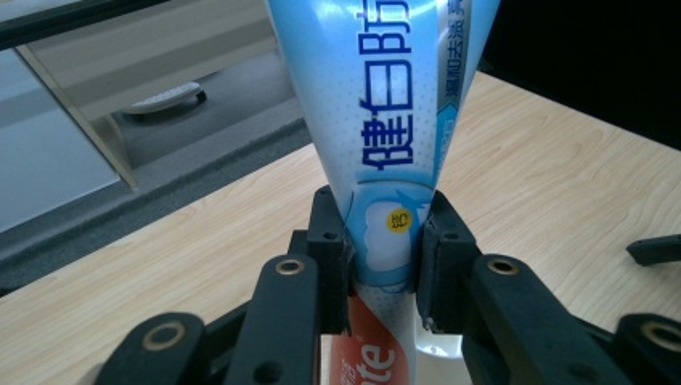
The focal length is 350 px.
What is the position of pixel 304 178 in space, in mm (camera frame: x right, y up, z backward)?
(-46, 17, -463)

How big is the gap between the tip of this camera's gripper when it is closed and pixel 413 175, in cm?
3.4

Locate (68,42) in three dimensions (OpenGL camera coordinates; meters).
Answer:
(-0.863, 0.477, -1.099)

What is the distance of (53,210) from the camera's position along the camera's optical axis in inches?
54.89

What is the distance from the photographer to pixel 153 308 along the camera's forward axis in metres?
0.351

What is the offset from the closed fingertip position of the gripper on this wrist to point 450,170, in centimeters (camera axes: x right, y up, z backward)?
(13.0, 3.3, -32.5)

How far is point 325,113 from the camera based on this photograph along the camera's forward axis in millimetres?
77

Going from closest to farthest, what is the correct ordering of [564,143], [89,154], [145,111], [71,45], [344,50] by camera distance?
[344,50] < [564,143] < [71,45] < [89,154] < [145,111]

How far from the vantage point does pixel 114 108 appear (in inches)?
50.46

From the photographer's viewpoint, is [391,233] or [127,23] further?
[127,23]

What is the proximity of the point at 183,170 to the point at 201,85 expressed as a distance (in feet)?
2.514

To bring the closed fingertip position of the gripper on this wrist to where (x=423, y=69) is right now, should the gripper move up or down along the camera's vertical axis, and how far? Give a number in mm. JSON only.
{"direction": "up", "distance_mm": 33}

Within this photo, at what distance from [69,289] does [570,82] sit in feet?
3.761

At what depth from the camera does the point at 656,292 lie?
29.8cm

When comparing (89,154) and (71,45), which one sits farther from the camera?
(89,154)

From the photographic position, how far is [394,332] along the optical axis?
92 millimetres

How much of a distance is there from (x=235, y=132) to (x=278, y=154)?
0.309 metres

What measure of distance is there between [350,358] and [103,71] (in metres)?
1.448

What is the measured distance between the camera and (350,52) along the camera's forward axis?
0.237 ft

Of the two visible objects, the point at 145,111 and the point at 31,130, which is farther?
the point at 145,111

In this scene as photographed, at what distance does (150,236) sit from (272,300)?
425mm

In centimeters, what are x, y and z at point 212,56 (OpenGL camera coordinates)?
(-49.9, 53.4, -136.9)

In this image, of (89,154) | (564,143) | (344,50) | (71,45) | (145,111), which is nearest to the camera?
(344,50)

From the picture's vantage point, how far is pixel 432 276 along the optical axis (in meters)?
0.080

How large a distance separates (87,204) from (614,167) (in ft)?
5.555

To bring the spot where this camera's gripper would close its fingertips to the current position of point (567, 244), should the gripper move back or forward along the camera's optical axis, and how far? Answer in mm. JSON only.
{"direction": "forward", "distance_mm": 229}

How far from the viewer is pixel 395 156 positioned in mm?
79
